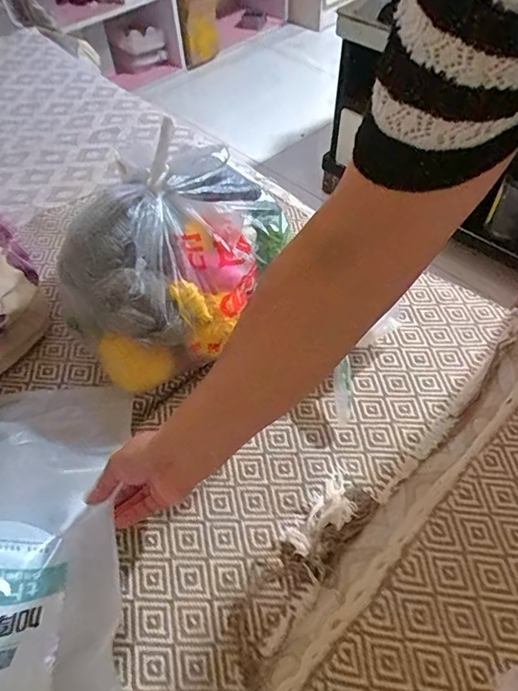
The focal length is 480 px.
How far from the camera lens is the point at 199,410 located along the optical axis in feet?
1.184

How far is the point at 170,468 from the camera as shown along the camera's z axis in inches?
14.73

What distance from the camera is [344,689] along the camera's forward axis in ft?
1.234

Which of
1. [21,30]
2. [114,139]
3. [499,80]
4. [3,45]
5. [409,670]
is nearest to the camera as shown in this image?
[499,80]

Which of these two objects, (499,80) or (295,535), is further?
(295,535)

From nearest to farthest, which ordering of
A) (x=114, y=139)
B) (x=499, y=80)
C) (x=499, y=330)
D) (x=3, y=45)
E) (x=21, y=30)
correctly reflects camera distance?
(x=499, y=80) < (x=499, y=330) < (x=114, y=139) < (x=3, y=45) < (x=21, y=30)

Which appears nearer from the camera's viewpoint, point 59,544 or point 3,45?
point 59,544

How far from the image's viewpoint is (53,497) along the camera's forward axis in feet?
1.507

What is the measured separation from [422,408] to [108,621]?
0.362m

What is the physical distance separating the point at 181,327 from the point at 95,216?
0.134 metres

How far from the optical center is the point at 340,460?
48.5 cm

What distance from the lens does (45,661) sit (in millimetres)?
350

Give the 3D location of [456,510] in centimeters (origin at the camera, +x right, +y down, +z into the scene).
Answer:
(18.6, 15.5, 44.8)

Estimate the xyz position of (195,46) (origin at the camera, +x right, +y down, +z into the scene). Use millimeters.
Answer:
(-246, -1168, 1860)

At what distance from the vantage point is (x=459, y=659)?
15.06 inches

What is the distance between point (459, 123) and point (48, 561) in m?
0.448

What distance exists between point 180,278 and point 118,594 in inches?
11.63

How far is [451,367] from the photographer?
54.3 cm

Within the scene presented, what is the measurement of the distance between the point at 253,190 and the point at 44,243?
1.043 ft

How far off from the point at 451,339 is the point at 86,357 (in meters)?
0.431

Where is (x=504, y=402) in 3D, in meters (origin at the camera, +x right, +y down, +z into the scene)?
(0.264, 0.061, 0.512)

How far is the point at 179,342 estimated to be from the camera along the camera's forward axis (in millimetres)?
484

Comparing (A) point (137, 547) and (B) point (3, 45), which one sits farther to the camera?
(B) point (3, 45)
